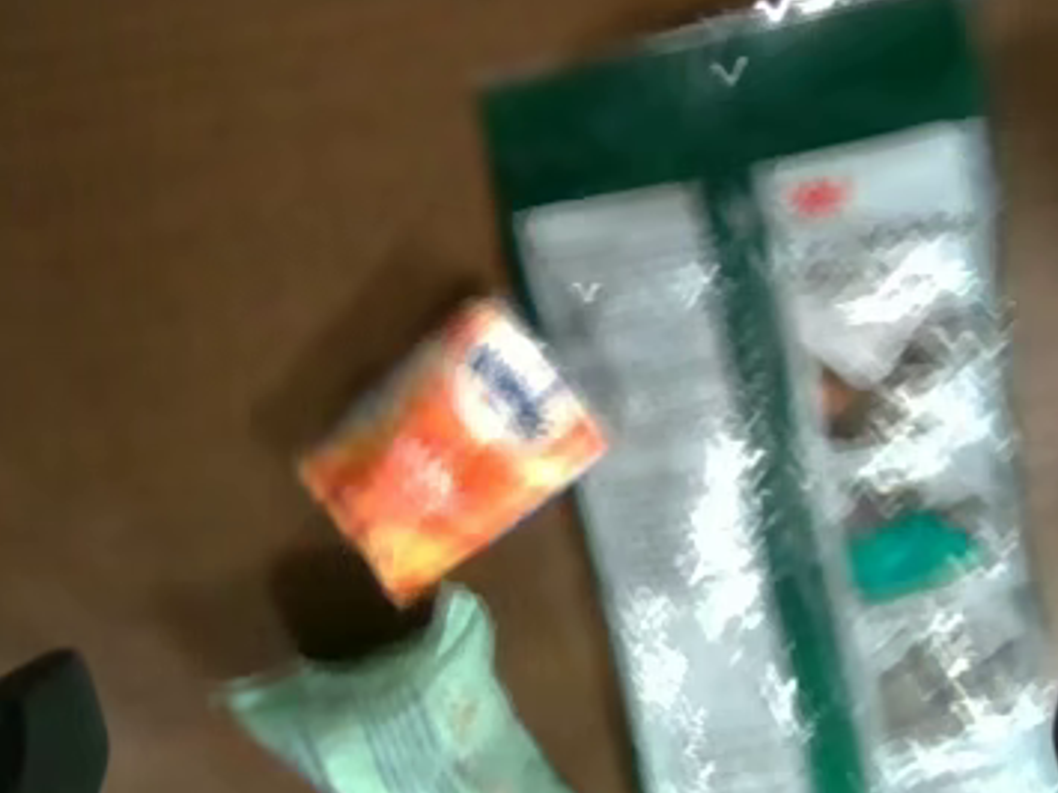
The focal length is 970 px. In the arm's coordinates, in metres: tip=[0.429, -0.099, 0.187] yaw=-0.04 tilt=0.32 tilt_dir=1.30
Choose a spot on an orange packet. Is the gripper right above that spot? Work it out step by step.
Orange packet: at (469, 442)
Spot straight below the gripper: (537, 393)
Error right in the picture: about -0.018 m
Error up in the picture: about -0.012 m
Picture right, in the arm's axes = (cos(yaw), sin(yaw)) = (cos(-0.04), sin(-0.04)) = (0.999, -0.040)
Picture up, in the arm's axes = (-sin(yaw), cos(yaw)) = (0.040, 0.999)
Move = error right * picture right + error up * picture up = -0.018 * (0.999, -0.040) + (-0.012) * (0.040, 0.999) = (-0.018, -0.011) m
Target = tip + move = (0.429, -0.099) + (-0.018, -0.011) = (0.411, -0.110) m
Distance to move = sqrt((-0.018)^2 + (-0.011)^2) = 0.021 m
Lined up (within 0.02 m)? 0.021 >= 0.02, so no
